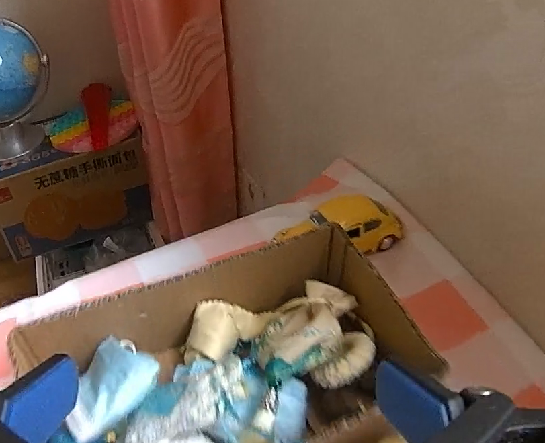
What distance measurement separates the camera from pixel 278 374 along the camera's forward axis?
27.5cm

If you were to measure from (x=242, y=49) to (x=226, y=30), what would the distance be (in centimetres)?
5.9

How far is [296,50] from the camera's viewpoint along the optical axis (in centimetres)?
57.6

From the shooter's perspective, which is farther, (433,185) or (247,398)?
(433,185)

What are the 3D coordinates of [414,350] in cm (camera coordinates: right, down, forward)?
(8.6, 7.6, 28.3)

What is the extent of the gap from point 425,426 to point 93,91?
1.10 m

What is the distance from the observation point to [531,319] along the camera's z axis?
0.35 m

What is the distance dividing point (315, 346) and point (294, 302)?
0.154 feet

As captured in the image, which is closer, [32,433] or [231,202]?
[32,433]

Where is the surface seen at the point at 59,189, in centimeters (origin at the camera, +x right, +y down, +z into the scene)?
(-41.6, -6.5, 92.2)

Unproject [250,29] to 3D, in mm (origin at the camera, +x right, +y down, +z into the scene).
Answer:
(-28, -271, 675)

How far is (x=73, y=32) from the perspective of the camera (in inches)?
38.88

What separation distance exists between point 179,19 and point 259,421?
0.60 m

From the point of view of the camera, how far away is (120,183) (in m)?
0.97

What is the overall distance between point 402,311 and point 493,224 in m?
0.13

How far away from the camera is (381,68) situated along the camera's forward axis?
1.438 feet

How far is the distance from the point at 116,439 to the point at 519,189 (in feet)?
1.02

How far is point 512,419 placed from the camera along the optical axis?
0.258 feet

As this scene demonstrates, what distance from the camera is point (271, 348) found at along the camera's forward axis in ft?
0.94

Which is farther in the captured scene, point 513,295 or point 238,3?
point 238,3

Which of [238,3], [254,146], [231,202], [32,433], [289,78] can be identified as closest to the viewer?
[32,433]

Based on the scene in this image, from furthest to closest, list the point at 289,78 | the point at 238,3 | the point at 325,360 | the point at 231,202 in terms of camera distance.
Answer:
the point at 231,202, the point at 238,3, the point at 289,78, the point at 325,360

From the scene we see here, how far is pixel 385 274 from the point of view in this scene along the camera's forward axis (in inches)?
15.82
